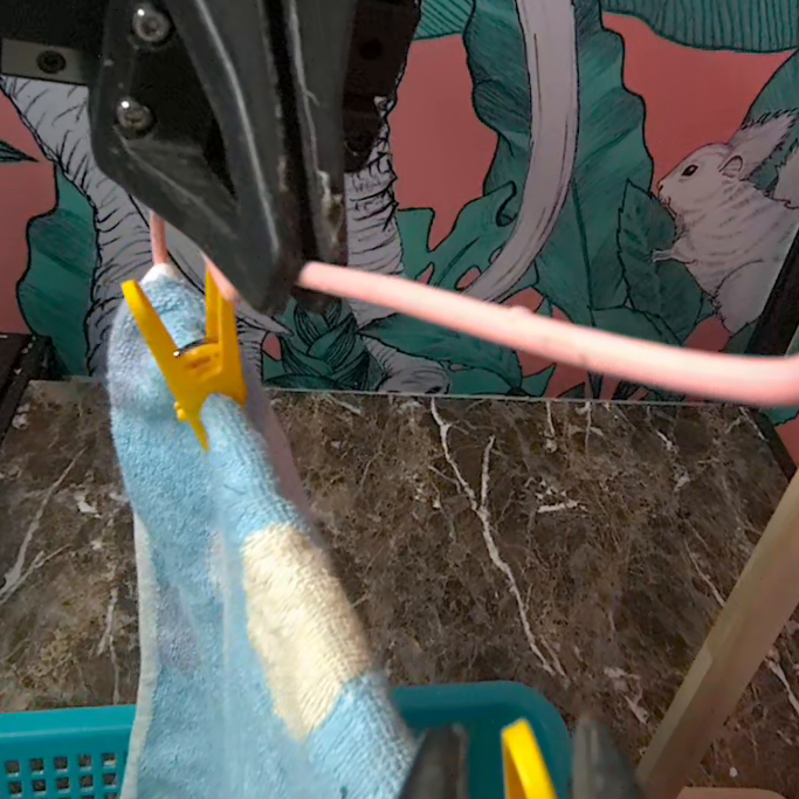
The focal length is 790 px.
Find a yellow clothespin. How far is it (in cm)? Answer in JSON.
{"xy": [201, 372], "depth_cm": 20.9}
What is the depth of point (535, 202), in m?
0.717
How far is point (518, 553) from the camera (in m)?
0.641
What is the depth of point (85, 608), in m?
0.532
